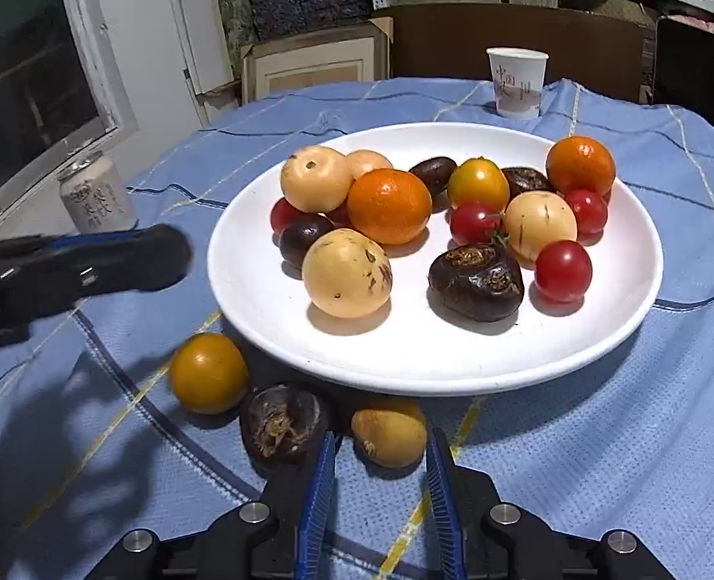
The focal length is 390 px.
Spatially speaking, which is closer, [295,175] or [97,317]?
[295,175]

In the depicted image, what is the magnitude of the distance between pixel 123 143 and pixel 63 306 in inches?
56.11

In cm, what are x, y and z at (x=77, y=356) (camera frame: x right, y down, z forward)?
(-20.0, 4.0, 22.5)

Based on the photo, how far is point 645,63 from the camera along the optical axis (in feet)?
2.660

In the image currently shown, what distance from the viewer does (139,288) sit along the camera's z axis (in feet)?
0.427

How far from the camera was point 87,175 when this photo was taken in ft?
0.978

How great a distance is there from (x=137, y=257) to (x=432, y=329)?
129 millimetres

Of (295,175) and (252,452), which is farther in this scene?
(295,175)

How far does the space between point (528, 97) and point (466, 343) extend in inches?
14.66

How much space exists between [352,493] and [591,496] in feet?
0.297

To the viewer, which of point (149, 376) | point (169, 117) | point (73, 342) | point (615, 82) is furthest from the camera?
point (169, 117)

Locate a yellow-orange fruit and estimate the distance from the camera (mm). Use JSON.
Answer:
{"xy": [208, 373], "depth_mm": 155}

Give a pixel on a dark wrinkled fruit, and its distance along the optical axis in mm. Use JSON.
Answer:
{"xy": [284, 423], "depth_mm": 141}

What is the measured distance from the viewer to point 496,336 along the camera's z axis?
0.554ft

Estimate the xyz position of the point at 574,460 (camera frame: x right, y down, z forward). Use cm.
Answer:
(8.2, 6.2, 12.1)

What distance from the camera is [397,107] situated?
0.481 meters

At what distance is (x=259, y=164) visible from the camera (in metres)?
0.403

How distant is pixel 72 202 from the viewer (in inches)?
11.88

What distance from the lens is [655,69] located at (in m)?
0.772

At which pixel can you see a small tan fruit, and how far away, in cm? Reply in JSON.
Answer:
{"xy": [389, 430], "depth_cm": 12.5}
